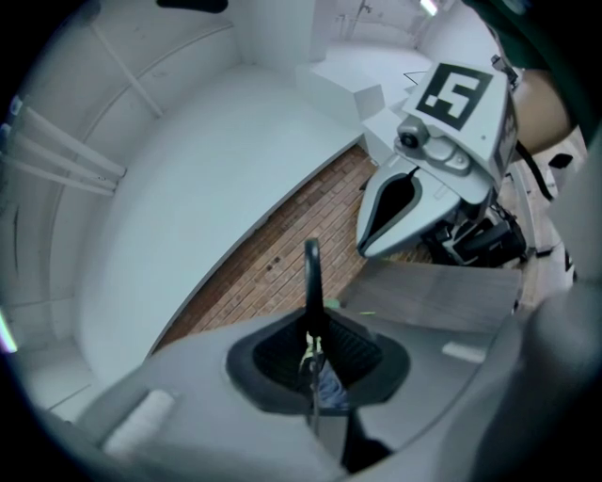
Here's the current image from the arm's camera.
(1) Point 230,201 — depth? Give it in centimeters.
Solution: 74.7 centimeters
(2) Would you say point 374,140 is behind point 195,286, depth-wise, from the camera's view? Return a boolean.
Solution: true
(3) Q: distance between point 374,140 and point 230,201? Give it in centimeters.
Solution: 107.2 centimeters
